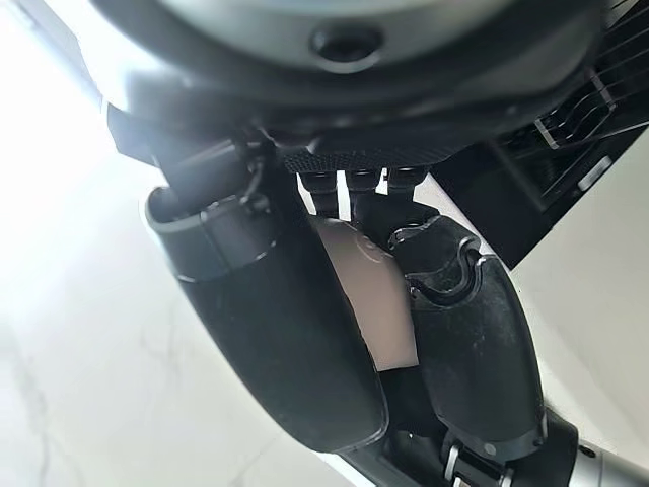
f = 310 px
Question: Looking at this photo, is pixel (371, 368) or pixel (530, 455) farther from where the picture was taken?
Answer: Pixel (530, 455) is the more distant one.

Question: Looking at this photo, is pixel (547, 377) or pixel (572, 458) farther from where the picture was taken?
Answer: Pixel (547, 377) is the more distant one.

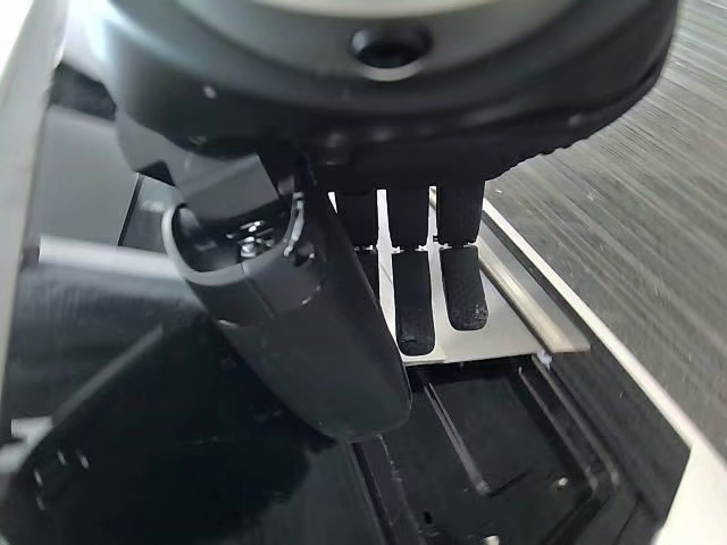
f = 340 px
Question: Looking at this photo, is pixel (25, 522) or pixel (70, 478) farther from where the picture was taken?
Answer: Pixel (70, 478) is the more distant one.

